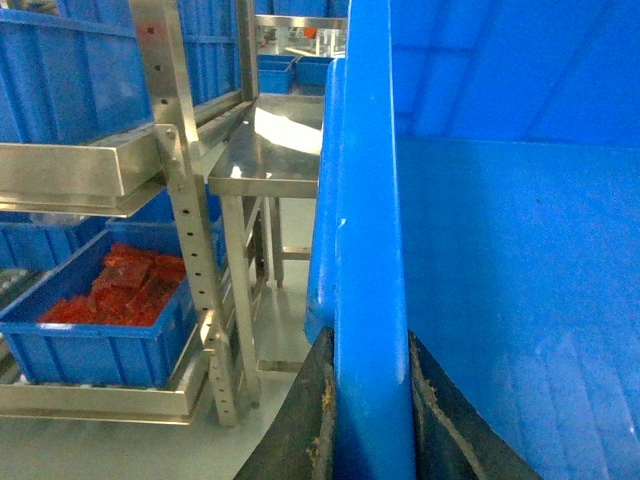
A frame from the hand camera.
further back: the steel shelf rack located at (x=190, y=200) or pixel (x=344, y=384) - The steel shelf rack located at (x=190, y=200).
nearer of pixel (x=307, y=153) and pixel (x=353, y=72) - Pixel (x=353, y=72).
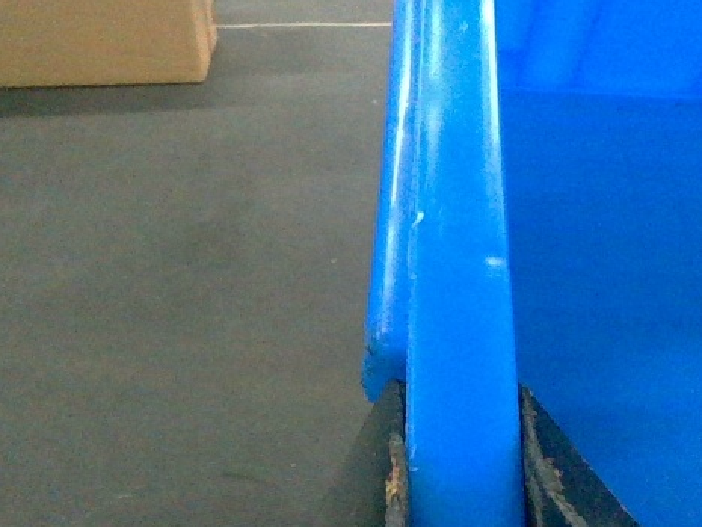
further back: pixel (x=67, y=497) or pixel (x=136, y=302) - Pixel (x=136, y=302).
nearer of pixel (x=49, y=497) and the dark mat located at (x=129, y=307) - Pixel (x=49, y=497).
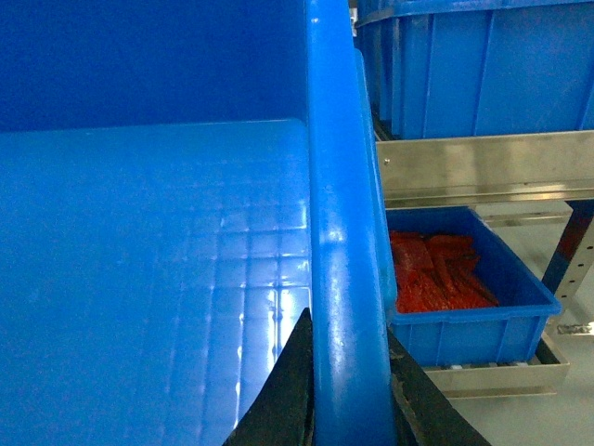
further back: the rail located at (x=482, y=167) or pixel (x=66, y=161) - The rail located at (x=482, y=167).
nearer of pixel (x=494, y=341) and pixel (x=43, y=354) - Pixel (x=43, y=354).
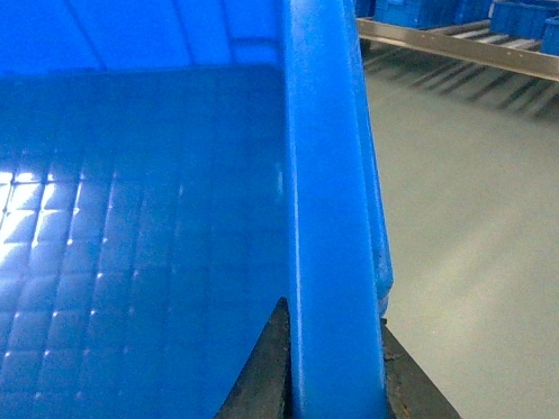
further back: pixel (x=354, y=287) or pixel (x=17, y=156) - Pixel (x=17, y=156).
